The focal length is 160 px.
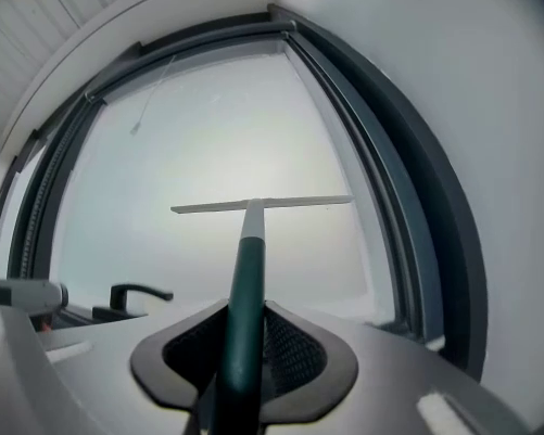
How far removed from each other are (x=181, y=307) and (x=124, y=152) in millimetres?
405

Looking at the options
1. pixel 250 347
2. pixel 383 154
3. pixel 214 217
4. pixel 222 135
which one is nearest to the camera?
pixel 250 347

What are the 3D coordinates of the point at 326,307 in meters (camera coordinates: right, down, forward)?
(0.075, 0.119, 0.200)

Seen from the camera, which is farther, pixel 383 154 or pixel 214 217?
pixel 214 217

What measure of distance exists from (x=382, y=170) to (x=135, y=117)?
2.053 ft

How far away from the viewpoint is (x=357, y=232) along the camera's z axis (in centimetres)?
23.6

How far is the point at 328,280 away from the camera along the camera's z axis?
214 mm

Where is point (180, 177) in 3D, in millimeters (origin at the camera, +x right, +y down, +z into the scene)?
(-166, -76, 271)

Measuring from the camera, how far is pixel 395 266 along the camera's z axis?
0.17 metres

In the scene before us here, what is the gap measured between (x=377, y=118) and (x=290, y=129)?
0.518 feet

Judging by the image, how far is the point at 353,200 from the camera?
249 mm

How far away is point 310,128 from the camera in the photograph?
0.31m

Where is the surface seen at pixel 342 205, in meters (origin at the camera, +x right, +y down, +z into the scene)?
(0.111, -0.019, 0.253)

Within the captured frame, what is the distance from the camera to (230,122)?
1.038ft

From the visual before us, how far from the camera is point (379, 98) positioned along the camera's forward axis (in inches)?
7.90

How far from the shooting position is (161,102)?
0.37 meters

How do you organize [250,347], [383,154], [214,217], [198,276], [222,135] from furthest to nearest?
[222,135]
[214,217]
[198,276]
[383,154]
[250,347]

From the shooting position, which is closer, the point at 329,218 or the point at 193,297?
the point at 193,297

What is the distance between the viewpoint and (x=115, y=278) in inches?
8.05

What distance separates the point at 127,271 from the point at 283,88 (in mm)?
524

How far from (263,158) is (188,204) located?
0.496 feet

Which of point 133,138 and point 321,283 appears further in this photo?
point 133,138

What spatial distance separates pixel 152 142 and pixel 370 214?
0.46m
